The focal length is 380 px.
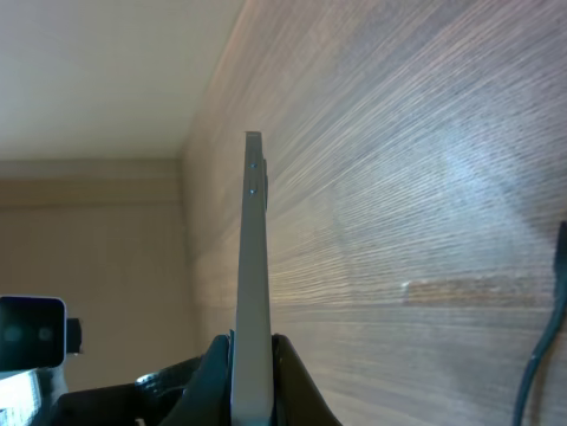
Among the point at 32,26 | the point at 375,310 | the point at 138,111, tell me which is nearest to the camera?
the point at 375,310

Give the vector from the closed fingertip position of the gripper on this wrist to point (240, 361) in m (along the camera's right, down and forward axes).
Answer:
(-0.001, -0.006, -0.021)

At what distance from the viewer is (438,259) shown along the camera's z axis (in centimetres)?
24.4

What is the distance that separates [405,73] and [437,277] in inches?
5.23

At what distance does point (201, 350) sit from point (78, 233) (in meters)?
0.391

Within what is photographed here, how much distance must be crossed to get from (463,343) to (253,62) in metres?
0.400

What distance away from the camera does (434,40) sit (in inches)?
9.27

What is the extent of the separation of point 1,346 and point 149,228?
730 mm

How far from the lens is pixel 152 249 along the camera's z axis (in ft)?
2.931

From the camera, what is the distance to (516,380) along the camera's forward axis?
20.5cm

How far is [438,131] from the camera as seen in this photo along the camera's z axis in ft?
0.780

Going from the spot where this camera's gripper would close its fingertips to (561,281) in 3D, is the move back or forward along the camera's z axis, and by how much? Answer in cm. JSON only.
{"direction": "forward", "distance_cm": 8.5}

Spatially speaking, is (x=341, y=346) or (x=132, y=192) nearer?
(x=341, y=346)

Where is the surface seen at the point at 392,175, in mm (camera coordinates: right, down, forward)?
(76, -26, 276)

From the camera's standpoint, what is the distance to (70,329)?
0.749ft

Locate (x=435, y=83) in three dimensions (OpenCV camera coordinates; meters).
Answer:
(0.091, -0.078, 0.237)

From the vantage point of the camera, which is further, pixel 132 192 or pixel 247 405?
pixel 132 192

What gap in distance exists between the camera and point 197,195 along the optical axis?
80.6cm

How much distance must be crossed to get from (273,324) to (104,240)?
0.553m

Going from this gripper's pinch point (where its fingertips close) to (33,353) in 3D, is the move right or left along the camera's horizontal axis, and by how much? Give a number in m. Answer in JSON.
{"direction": "left", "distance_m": 0.133}

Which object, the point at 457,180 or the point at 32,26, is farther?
the point at 32,26

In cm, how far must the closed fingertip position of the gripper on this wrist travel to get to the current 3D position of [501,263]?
16.5

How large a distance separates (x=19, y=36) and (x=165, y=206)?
20.35 inches

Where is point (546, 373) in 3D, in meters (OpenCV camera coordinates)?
(0.125, 0.076, 0.191)

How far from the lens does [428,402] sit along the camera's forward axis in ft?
0.853

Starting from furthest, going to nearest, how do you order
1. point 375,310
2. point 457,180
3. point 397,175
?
point 375,310 → point 397,175 → point 457,180

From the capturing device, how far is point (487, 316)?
21.7cm
